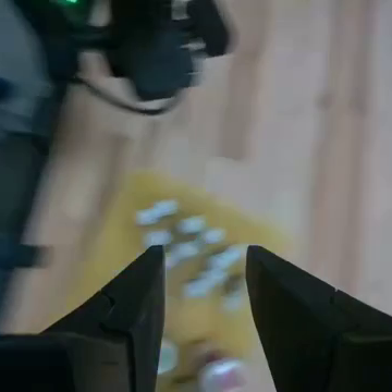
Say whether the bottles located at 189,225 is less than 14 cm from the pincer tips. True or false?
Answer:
false
